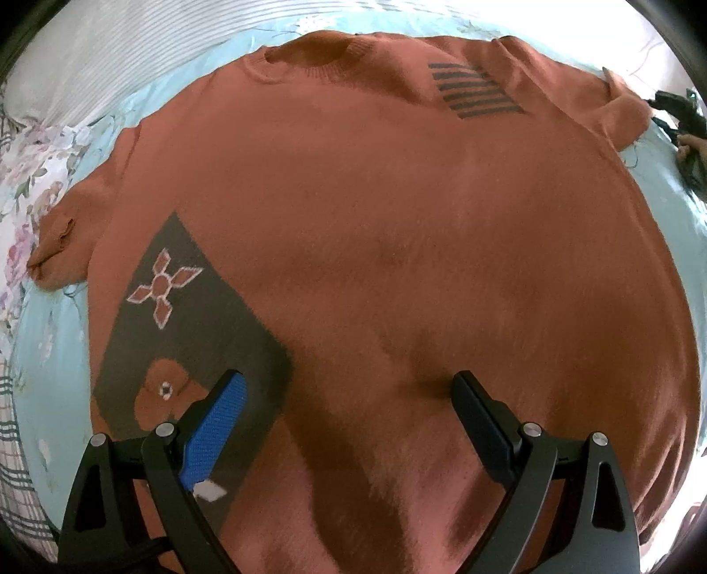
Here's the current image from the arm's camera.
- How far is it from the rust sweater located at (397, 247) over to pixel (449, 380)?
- 7 centimeters
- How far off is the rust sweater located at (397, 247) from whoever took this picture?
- 14 centimeters
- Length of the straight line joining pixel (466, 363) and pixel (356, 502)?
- 8 centimeters
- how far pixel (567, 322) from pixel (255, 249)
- 17 centimeters
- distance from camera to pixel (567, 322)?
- 11 centimeters
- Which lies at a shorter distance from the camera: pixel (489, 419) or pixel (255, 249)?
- pixel (489, 419)
